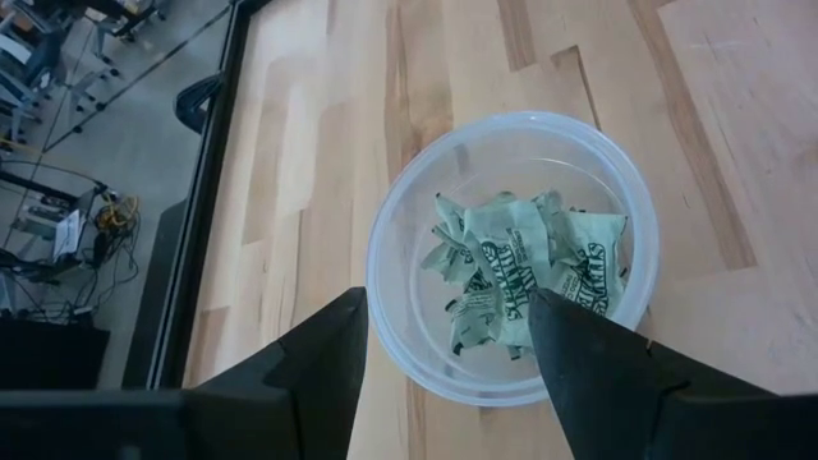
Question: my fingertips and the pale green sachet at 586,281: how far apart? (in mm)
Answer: 67

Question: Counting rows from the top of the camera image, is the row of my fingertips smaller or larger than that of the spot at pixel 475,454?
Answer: smaller

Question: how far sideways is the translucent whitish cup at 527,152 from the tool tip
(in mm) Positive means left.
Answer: -35

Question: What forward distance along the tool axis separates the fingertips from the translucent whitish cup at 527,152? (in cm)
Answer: 7

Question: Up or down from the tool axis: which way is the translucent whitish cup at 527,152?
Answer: up

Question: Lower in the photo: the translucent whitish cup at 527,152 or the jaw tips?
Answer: the jaw tips

